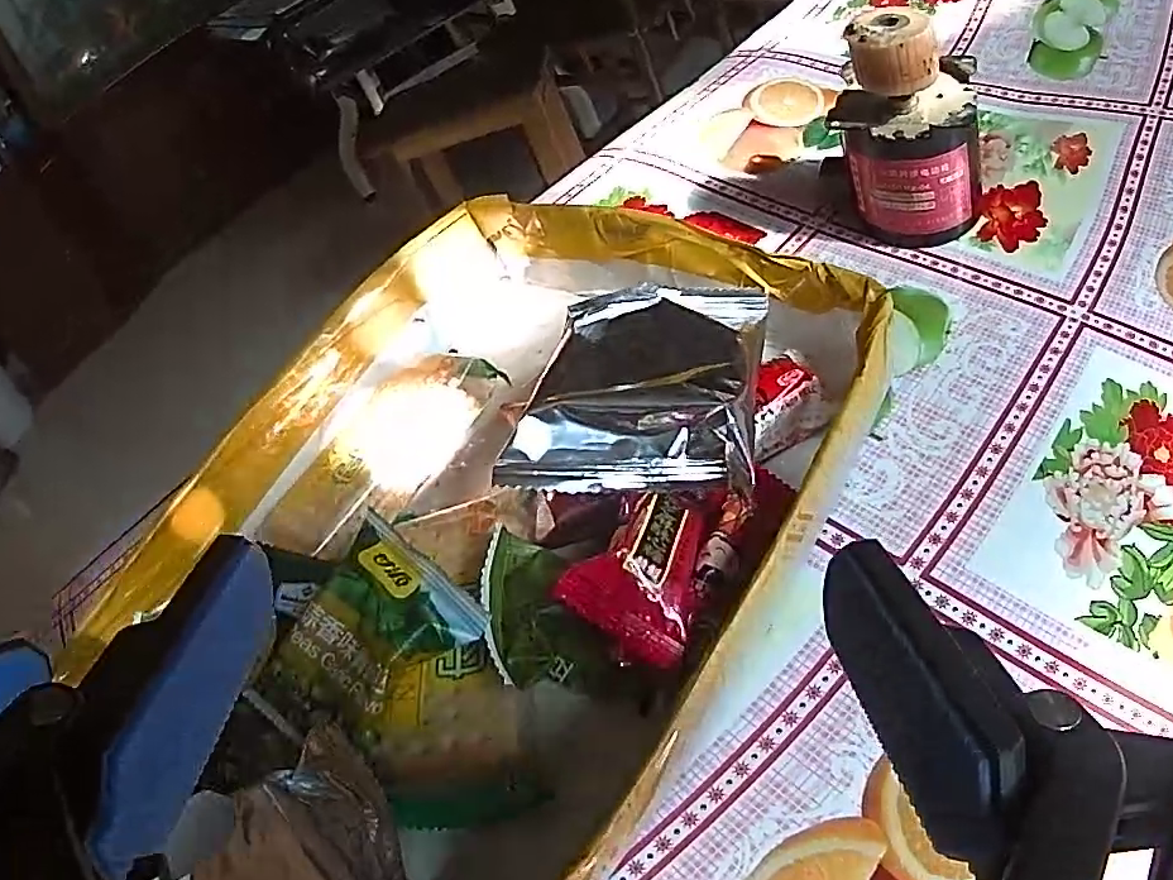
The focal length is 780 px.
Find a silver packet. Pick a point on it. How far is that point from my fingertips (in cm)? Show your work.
Where the fingertips would meet: pixel (551, 545), depth ~ 12.9 cm
Silver packet: pixel (645, 396), depth ~ 20.8 cm
Forward = object depth - fingertip depth = 20.8 - 12.9 = 7.9 cm
Right of the fingertips ~ 2.6 cm
Down from the fingertips ~ -1.9 cm
Distance = sqrt(forward**2 + right**2 + down**2) = sqrt(7.9**2 + 2.6**2 + (-1.9)**2) = 8.5 cm
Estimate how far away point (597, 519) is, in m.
0.214
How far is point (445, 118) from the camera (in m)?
1.449
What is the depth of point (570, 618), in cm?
19.4
